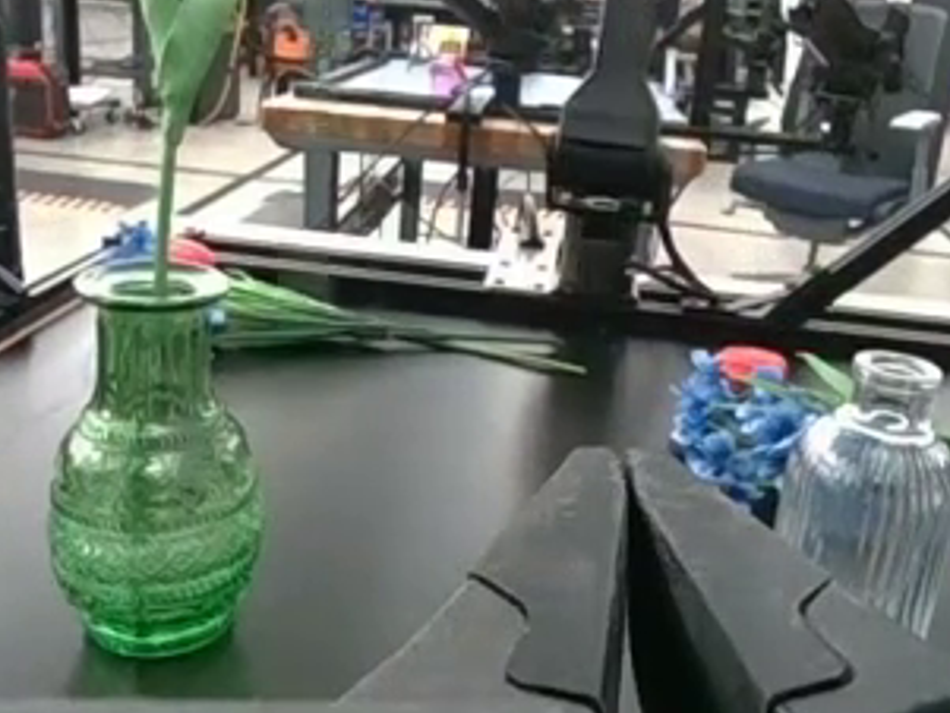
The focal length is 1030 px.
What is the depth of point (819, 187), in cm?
304.6
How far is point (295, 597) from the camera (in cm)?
41.4
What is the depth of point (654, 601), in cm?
8.7
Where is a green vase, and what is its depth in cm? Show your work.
Position in the image: (156, 477)
Opposite edges: (58, 460), (250, 460)
Span in pixels = 250 - 58 = 192 px
True span ≈ 6.4 cm
Depth = focal length × true span / span in pixels = 1030 × 6.4 / 192 = 34.3 cm
